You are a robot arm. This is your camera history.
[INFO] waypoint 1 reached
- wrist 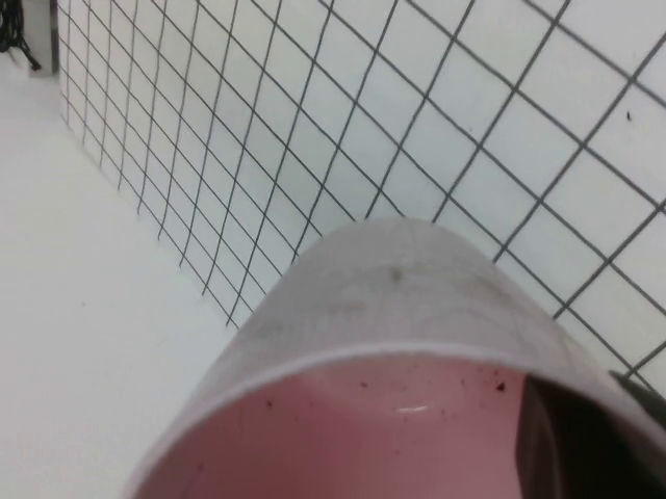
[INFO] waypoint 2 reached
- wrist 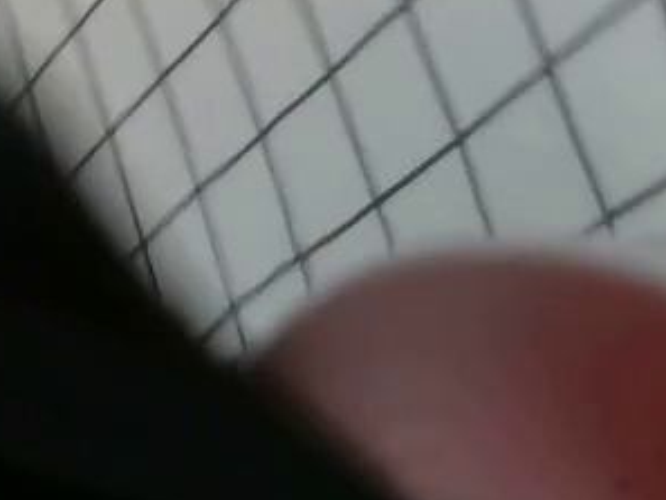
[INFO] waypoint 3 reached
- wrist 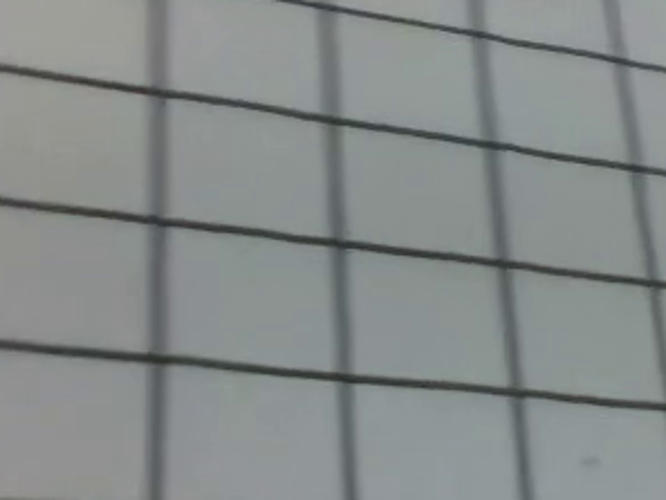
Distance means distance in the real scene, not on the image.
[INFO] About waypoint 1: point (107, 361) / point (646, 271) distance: 42.8 centimeters.
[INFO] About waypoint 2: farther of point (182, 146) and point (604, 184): Point (182, 146).
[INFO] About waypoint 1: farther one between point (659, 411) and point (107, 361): Point (107, 361).
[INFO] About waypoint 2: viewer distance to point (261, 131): 54.3 centimeters.
